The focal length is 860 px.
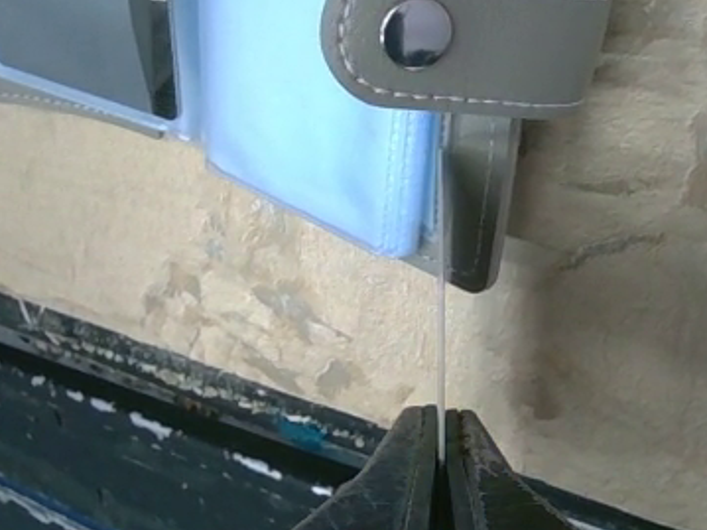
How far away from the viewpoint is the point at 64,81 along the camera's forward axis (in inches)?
8.25

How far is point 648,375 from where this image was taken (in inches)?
6.48

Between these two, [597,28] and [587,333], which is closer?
[597,28]

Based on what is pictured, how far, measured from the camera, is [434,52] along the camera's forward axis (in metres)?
0.121

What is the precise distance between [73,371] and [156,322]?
0.205 ft

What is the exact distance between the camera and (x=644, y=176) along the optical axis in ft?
0.488

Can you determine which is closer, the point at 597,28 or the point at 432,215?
the point at 597,28

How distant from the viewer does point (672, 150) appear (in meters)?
0.144

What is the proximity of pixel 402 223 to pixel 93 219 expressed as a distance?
13.0 cm

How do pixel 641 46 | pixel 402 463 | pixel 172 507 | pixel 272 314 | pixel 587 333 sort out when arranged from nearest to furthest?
pixel 402 463
pixel 641 46
pixel 587 333
pixel 272 314
pixel 172 507

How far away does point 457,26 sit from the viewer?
0.395ft

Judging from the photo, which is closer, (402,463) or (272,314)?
(402,463)

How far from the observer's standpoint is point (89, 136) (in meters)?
0.241

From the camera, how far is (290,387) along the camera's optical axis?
0.770 ft

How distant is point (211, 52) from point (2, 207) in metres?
0.138

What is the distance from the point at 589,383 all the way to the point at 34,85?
14.9 cm

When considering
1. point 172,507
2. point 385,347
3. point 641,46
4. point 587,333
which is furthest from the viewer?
point 172,507

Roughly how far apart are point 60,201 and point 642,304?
0.178m

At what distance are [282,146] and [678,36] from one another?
7.7 centimetres

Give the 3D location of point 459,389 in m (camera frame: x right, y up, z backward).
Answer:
(0.025, -0.029, -0.197)

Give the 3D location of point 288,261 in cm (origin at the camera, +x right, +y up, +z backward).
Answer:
(-1.5, 0.1, -21.4)

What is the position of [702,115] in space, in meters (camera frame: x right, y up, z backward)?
(0.058, 0.025, -0.138)

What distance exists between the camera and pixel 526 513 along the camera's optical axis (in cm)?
9.1
